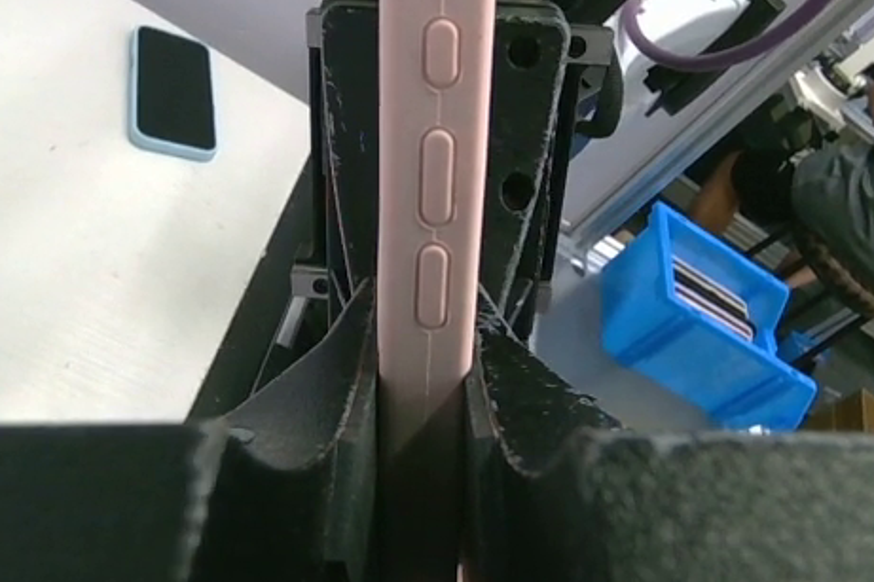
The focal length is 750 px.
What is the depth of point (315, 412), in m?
0.082
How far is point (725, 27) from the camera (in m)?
0.475
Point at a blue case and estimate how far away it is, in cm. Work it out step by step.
Position in the image: (175, 91)
Edge pixels: (129, 92), (212, 95)
Span in the image = √((212 − 129)² + (95 − 92)²) = 83 px
True span ≈ 7.5 cm
Depth = focal length × true span / span in the image = 750 × 7.5 / 83 = 67.8 cm
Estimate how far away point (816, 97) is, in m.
1.977
